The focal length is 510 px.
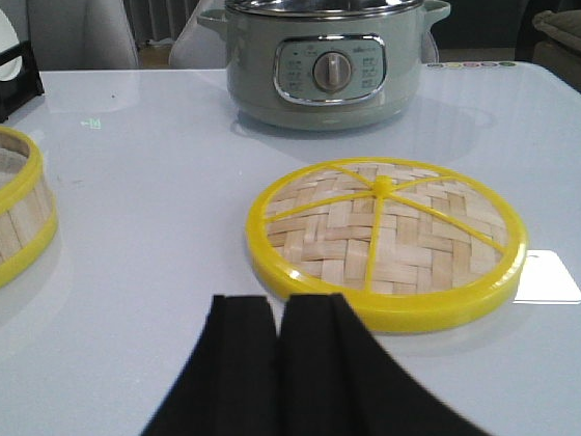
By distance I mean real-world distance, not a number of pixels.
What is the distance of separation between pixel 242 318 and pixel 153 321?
0.876 feet

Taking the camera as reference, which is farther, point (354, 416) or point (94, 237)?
point (94, 237)

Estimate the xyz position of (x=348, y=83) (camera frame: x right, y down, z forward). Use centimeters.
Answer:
(6.2, -14.4, 54.5)

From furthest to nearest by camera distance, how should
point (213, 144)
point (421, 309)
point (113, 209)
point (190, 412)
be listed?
1. point (213, 144)
2. point (113, 209)
3. point (421, 309)
4. point (190, 412)

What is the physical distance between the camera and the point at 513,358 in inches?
12.86

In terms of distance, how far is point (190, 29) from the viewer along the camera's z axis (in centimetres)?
88.7

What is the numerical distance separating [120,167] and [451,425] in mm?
522

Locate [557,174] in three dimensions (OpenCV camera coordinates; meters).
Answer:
(0.265, -0.043, 0.520)

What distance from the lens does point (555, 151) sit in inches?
22.24

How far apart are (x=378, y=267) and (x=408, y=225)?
0.048 m

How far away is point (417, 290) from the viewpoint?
0.343 m

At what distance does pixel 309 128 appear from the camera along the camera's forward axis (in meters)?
0.585

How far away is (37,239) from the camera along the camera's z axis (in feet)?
1.344

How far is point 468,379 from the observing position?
0.313m

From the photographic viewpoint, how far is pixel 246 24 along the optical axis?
0.550 meters

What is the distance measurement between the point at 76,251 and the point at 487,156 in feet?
1.386

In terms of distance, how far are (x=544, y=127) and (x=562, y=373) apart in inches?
15.29

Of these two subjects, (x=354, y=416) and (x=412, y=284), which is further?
(x=412, y=284)

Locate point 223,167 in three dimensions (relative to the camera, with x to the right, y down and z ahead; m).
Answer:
(-0.072, -0.054, 0.543)

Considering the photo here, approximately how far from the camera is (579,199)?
480mm

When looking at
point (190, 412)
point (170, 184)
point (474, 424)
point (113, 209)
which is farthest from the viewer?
point (170, 184)

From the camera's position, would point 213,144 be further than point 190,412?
Yes

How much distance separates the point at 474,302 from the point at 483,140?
305 millimetres
